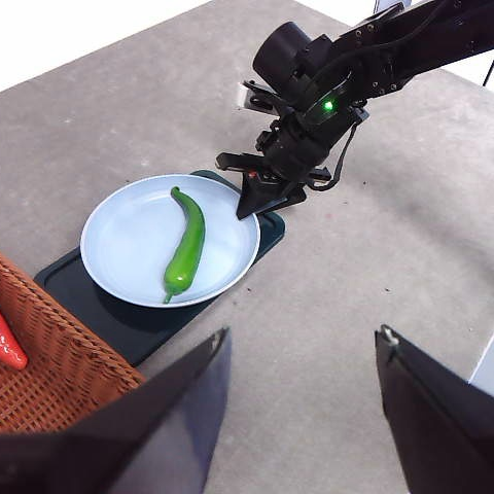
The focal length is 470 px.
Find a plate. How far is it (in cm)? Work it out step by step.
Position in the image: (134, 231)
Edges: (80, 240), (258, 240)
Apparent span = 258 - 80 = 178 px
Real span: about 20.1 cm
Distance = focal length * real span / apparent span = 470 * 20.1 / 178 = 53.1 cm
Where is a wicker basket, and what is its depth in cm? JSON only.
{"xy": [74, 375], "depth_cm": 43.6}
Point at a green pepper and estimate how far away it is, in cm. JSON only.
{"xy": [181, 268], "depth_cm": 52.0}
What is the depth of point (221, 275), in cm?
54.7
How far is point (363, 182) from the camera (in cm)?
68.0
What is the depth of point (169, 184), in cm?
61.4
